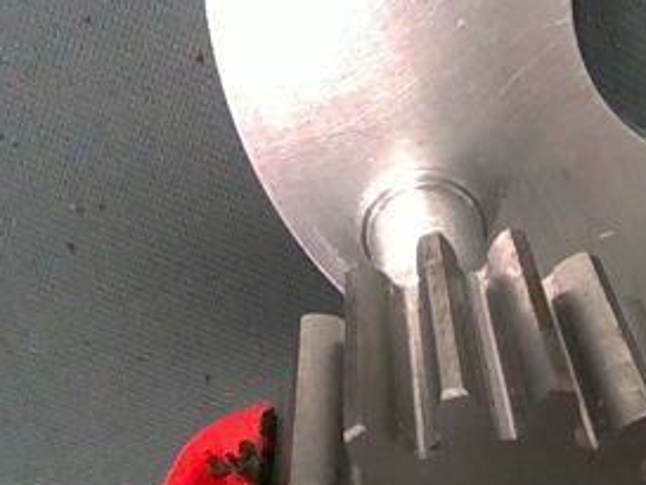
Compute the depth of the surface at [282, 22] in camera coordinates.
11.3 centimeters
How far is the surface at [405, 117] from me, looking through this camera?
11.8 centimeters
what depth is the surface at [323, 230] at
12.6 centimeters
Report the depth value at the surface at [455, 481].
7.7 centimeters
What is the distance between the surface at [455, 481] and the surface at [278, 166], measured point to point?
5.7 centimeters
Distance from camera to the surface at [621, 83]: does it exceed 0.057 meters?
Yes
